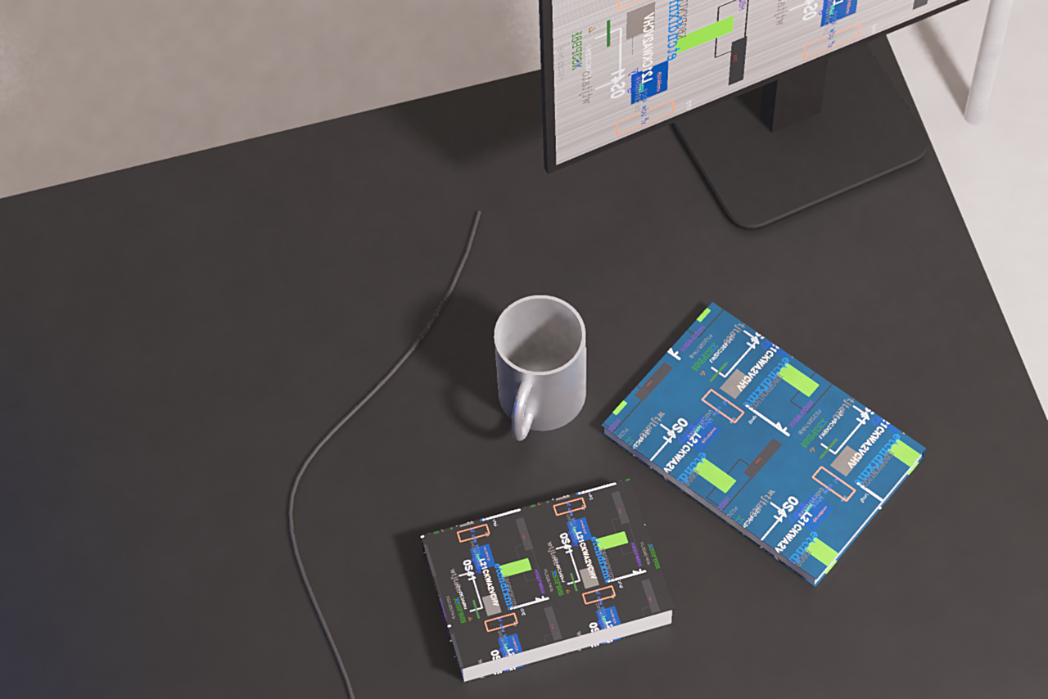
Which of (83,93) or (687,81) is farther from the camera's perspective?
(83,93)

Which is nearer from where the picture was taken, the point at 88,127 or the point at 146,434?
the point at 146,434

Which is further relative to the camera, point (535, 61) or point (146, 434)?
point (535, 61)

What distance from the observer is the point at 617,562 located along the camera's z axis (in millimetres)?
2281

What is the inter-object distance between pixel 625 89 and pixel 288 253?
1.281ft

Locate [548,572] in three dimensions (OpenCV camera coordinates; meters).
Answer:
(0.022, 0.200, 2.278)

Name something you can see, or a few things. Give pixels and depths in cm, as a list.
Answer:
- book (764, 443): 235.5 cm

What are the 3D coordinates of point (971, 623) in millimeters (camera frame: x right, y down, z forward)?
(401, 246, 2283)

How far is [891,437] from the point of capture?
2354 millimetres

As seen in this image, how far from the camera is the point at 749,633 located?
228.4cm

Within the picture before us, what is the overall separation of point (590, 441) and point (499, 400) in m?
0.095

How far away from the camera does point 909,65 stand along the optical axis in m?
3.467

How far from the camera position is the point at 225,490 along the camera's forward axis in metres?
2.365

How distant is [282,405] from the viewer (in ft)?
7.894

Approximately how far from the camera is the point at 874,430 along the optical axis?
235.8 centimetres

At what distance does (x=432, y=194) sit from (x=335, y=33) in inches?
41.56

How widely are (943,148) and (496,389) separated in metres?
1.193

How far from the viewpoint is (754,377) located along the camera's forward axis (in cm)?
238.8
